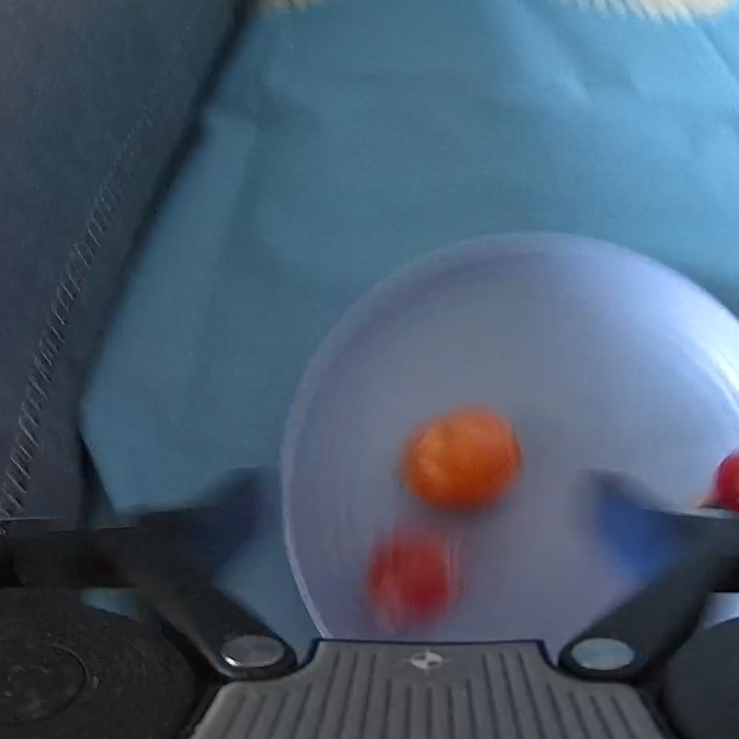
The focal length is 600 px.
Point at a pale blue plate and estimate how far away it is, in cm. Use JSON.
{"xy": [529, 313], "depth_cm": 24.2}
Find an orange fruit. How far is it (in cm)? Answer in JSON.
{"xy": [461, 458], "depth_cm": 19.3}
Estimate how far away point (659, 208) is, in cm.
29.3
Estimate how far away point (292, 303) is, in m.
0.255
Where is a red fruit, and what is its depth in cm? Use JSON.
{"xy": [411, 578], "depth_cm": 17.1}
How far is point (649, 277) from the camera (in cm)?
23.9
